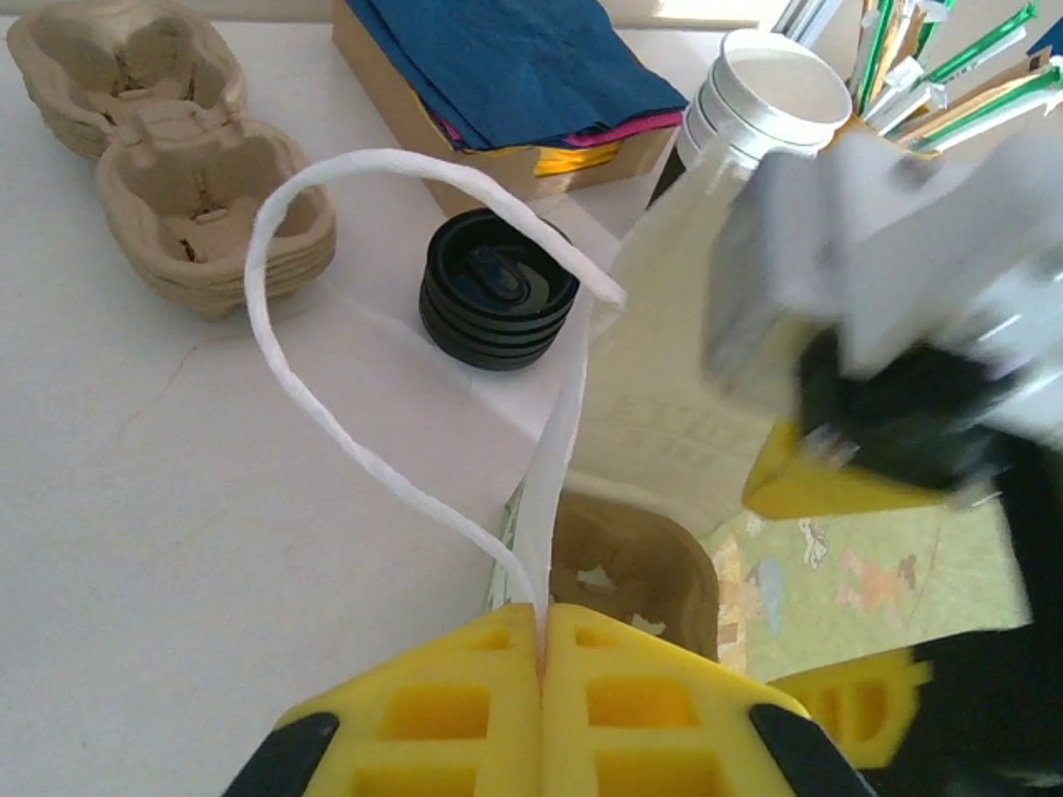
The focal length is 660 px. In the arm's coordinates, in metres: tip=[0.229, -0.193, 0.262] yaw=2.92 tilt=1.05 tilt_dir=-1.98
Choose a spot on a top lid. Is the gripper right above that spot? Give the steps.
Top lid: at (776, 83)
Where the gripper would land: (374, 760)
Gap right in the picture ≈ 0.175 m
Gap up in the picture ≈ 0.342 m
Picture right, in the arm's axes = (cos(yaw), sin(yaw)) = (cos(2.92), sin(2.92)) = (-0.976, 0.220)
Picture up, in the arm's axes = (-sin(yaw), cos(yaw)) = (-0.220, -0.976)
Move = gap right × picture right + gap up × picture up = 0.175 × (-0.976, 0.220) + 0.342 × (-0.220, -0.976) = (-0.246, -0.295) m
Target = tip + move = (0.229, -0.193) + (-0.246, -0.295) = (-0.017, -0.488) m
Length of the move = √((-0.246)² + (-0.295)²) = 0.384 m
Lined up (within 0.02 m)? 0.384 ≥ 0.02, so no
